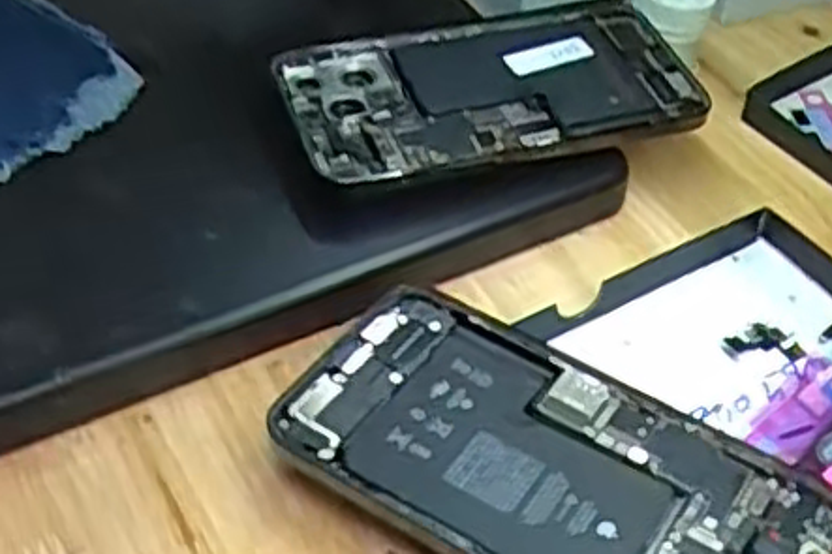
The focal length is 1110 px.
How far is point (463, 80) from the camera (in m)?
0.428
